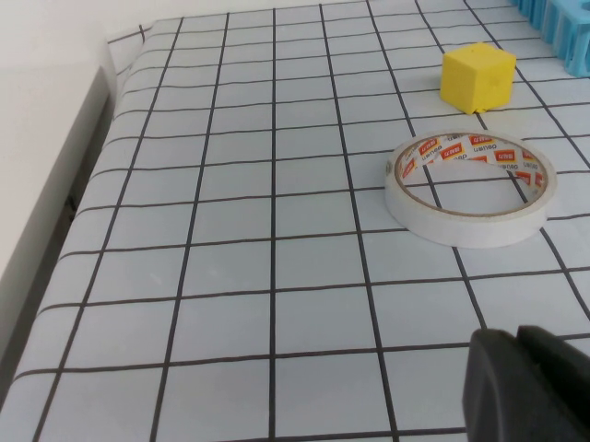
**If this photo were printed as a transparency, would the tape roll appear on the left or right when viewed face-up?**
right

**Which side of the tape roll would you tap to send it away from the middle of the picture, right or left?**
left

